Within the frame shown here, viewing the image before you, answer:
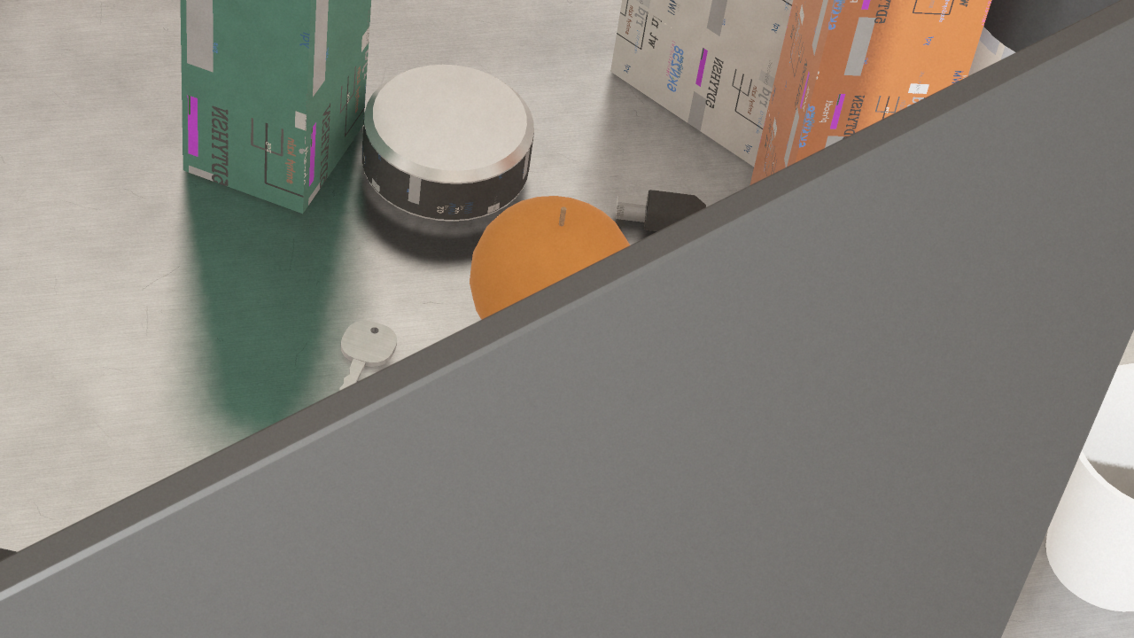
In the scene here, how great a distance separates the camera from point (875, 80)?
3.500 feet

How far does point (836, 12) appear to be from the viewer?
1035mm

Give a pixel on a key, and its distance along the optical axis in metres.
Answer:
(367, 347), 1.104 metres

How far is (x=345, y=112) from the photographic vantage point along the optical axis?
1.171 meters

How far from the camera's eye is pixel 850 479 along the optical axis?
0.653 meters

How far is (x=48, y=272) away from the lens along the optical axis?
3.667 feet

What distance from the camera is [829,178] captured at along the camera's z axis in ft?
1.732

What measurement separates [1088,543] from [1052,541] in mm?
35

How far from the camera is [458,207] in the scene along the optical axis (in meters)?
1.158

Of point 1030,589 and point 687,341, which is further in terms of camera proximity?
point 1030,589

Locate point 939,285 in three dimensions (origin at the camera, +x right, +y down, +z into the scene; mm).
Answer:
(96, -9, 605)

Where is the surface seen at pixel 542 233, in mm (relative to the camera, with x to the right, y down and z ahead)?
(-11, -39, 1071)

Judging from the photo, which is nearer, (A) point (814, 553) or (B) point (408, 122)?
(A) point (814, 553)

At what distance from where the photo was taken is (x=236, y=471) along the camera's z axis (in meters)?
0.453

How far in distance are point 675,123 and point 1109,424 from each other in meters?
0.300

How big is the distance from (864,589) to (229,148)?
52.7 centimetres

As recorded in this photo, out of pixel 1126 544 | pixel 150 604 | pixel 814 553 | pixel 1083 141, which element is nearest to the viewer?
pixel 150 604

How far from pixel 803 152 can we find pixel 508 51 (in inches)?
8.82
